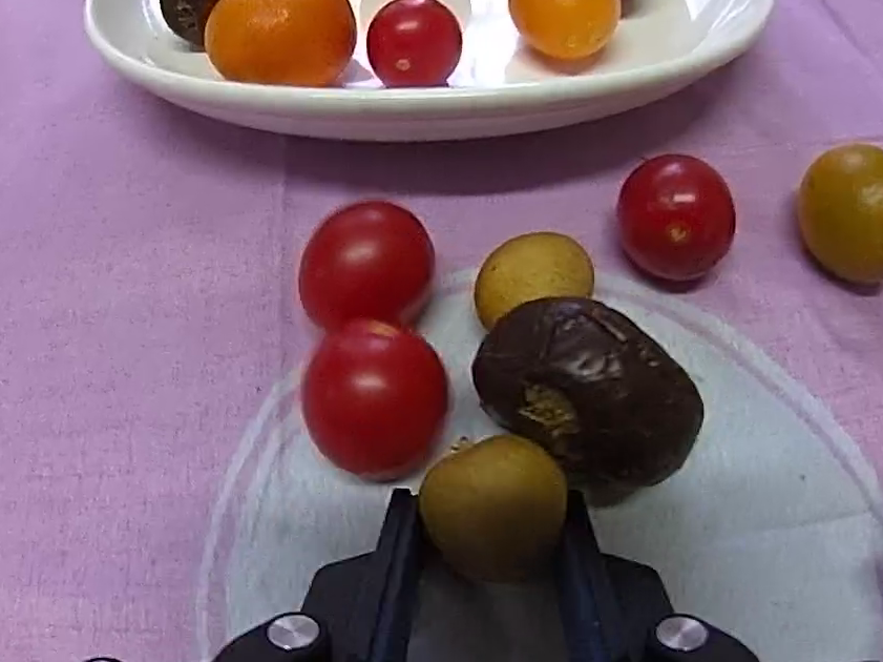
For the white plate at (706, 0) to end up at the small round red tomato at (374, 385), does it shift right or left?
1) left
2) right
1
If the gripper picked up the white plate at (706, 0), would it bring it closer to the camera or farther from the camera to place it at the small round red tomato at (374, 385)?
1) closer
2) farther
1
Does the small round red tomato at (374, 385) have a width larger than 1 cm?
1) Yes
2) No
1
